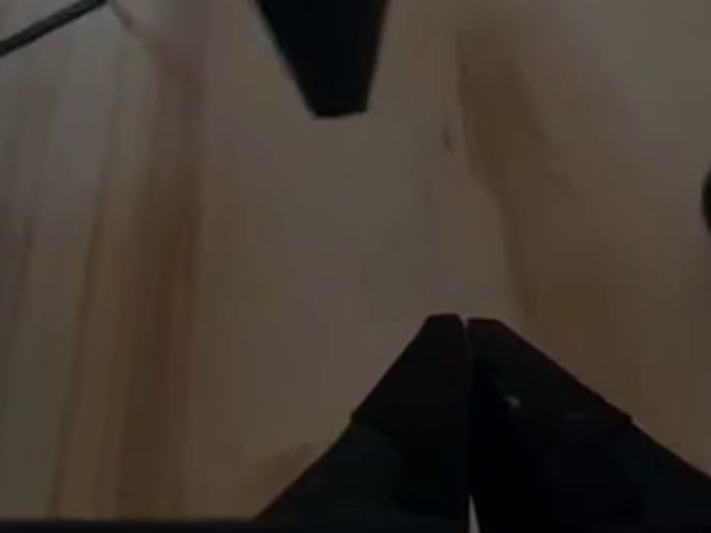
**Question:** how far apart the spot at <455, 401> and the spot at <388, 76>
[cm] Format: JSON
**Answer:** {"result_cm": 23.4}

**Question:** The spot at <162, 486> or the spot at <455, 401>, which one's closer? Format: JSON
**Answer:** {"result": "spot at <455, 401>"}

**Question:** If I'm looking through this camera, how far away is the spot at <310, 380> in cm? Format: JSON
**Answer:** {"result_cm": 25.2}

